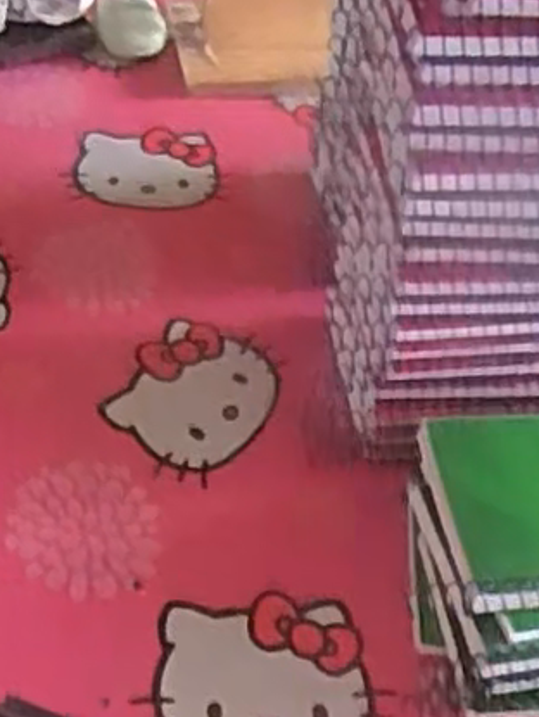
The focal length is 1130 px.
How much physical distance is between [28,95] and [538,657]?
0.443 meters

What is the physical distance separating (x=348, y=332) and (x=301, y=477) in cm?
7.8

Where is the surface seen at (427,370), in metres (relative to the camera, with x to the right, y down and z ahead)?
(0.064, 0.005, 0.470)

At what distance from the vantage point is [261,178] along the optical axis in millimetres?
639

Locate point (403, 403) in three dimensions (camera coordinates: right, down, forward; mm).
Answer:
(55, 19, 482)

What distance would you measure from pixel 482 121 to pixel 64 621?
0.235 metres

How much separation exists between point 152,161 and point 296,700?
334mm

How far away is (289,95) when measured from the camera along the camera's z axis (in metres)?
0.697

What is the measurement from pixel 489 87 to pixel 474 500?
14.7cm

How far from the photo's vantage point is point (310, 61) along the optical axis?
723 millimetres

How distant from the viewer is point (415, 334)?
0.453 meters

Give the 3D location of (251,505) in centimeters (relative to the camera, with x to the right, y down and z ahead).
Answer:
(-0.8, 6.2, 47.4)

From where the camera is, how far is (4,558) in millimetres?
440

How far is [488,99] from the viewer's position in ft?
1.299

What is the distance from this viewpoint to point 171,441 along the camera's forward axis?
49.5 cm

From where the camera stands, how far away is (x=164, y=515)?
18.19 inches

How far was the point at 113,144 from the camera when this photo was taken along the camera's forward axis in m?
0.640
